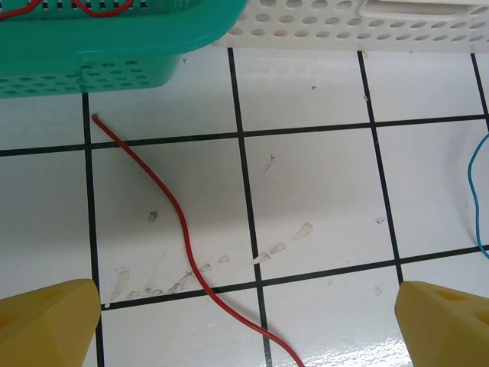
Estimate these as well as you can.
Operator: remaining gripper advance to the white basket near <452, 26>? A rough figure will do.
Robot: 16 centimetres
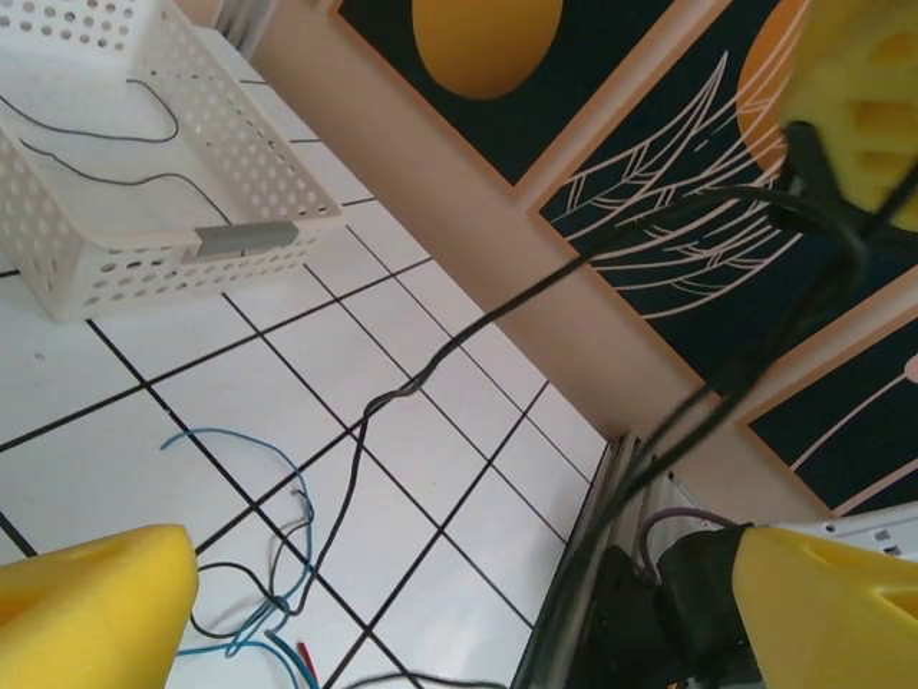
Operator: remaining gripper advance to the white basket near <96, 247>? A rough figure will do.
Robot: 21 centimetres
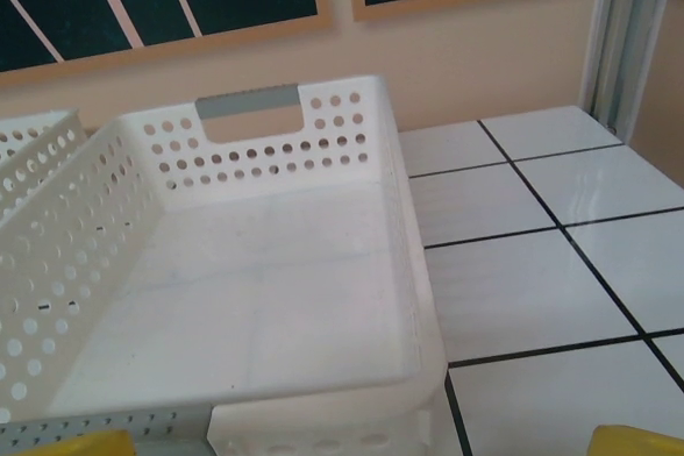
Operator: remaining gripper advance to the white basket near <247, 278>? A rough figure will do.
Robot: 20 centimetres
